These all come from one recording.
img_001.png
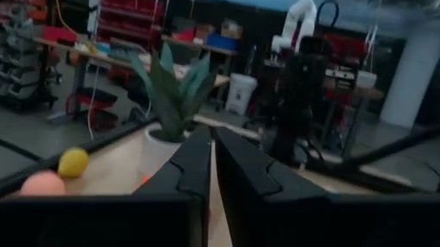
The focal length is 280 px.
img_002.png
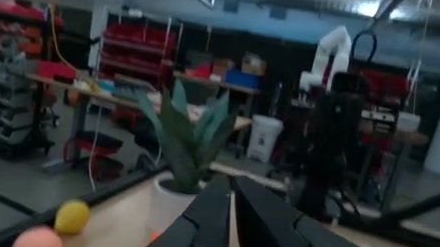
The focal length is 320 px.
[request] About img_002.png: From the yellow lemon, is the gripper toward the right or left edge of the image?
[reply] Right
